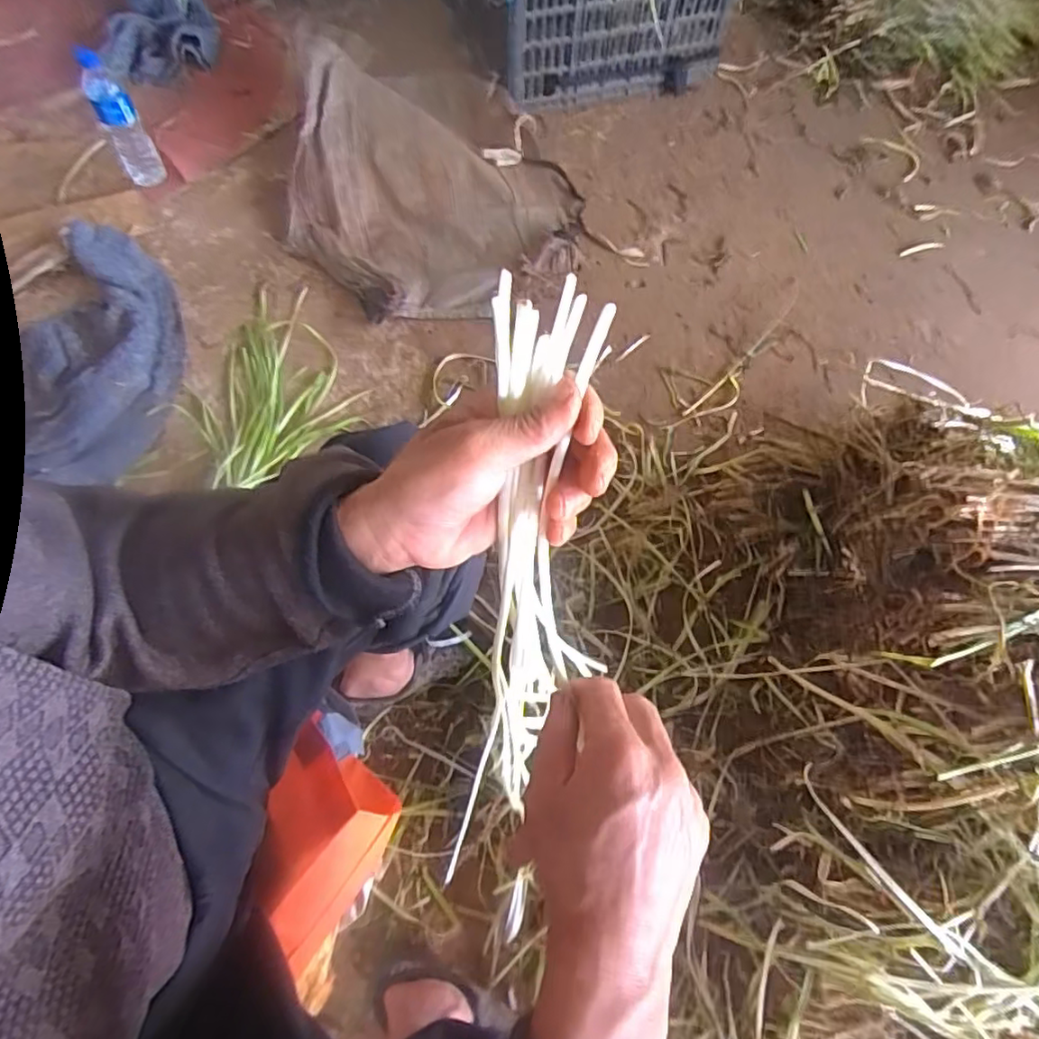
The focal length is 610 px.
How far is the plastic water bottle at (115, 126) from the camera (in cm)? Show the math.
Edges: (82, 46), (154, 187)
Actual size ~ 27.2 cm
Apparent size = sqrt((154 - 82)**2 + (187 - 46)**2) = 158 px
Distance = focal length * actual size / apparent size = 610 * 27.2 / 158 = 105.0 cm
